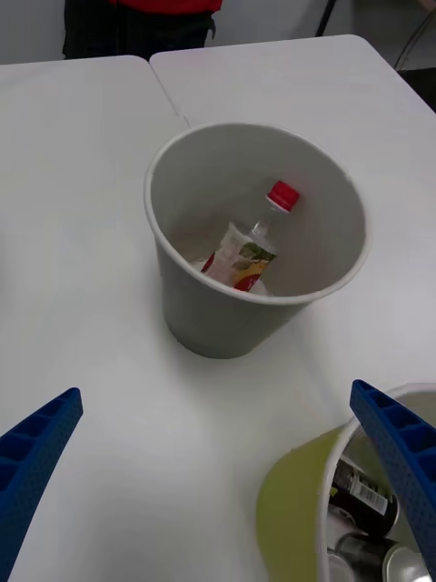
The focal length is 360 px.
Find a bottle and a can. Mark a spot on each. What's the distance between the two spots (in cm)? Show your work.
Bottle: pixel (241, 257), depth ≈ 39.6 cm
Can: pixel (371, 507), depth ≈ 36.9 cm
Offset in the image plane ≈ 29.7 cm
Depth offset = 39.6 - 36.9 = 2.7 cm
Distance = √(offset in the image plane² + depth offset²) = √(29.7² + 2.7²) = 29.8 cm
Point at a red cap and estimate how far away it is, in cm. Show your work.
Location: (282, 195)
Edge pixels: (272, 187), (294, 203)
Size in the image = √((294 - 272)² + (203 - 187)²) = 27 px
Actual size ≈ 3.0 cm
Distance = focal length · actual size / size in the image = 360 · 3.0 / 27 = 40.0 cm
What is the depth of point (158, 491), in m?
0.389
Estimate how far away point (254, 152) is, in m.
0.389
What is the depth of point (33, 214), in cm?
52.6
